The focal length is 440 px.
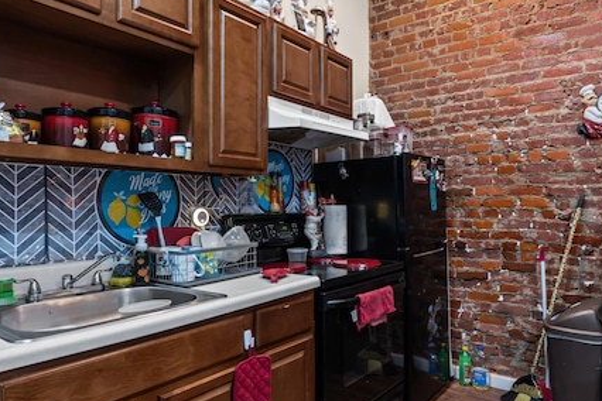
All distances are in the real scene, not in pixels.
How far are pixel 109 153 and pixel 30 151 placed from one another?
0.26 m

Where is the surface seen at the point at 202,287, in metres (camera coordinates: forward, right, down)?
(1.82, -0.40, 0.36)

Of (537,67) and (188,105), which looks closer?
(188,105)

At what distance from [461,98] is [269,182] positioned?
61.7 inches

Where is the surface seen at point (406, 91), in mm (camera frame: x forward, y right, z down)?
(3467, 844, -864)

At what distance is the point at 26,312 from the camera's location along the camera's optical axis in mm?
1565

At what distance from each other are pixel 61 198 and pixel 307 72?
1402 mm

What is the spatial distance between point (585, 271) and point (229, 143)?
7.55ft

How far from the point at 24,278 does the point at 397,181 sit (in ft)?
6.08

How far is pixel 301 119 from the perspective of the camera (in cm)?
228

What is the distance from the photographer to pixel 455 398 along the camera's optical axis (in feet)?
9.22

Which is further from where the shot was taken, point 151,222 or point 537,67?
point 537,67

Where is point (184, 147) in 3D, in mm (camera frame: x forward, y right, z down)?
(1903, -490, -221)

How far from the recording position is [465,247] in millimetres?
3096

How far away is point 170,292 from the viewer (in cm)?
178

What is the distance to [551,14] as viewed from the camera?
2.81m

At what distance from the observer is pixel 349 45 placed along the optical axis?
349 cm

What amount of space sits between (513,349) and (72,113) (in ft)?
9.60

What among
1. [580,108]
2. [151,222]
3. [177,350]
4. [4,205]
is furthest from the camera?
[580,108]

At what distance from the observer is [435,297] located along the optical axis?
2.91m

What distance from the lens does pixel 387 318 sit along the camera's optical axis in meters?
2.33

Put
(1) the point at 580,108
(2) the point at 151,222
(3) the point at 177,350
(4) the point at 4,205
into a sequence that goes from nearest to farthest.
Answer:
1. (3) the point at 177,350
2. (4) the point at 4,205
3. (2) the point at 151,222
4. (1) the point at 580,108

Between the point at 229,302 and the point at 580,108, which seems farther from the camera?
the point at 580,108
